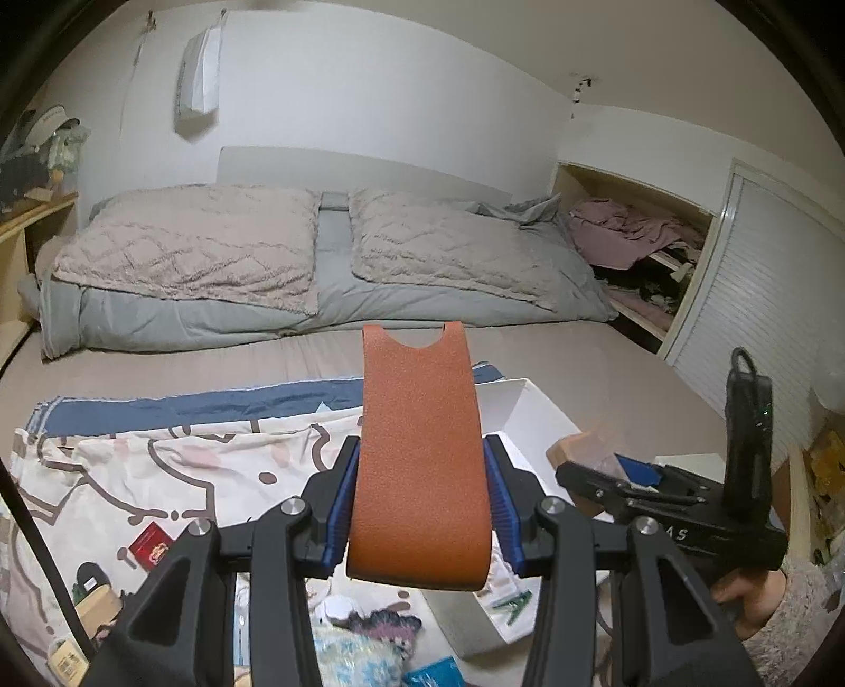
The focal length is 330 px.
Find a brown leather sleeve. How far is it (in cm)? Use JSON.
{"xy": [421, 511], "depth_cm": 9.4}
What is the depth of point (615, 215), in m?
1.13
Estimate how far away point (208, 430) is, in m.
0.39
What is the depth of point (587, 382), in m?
0.77
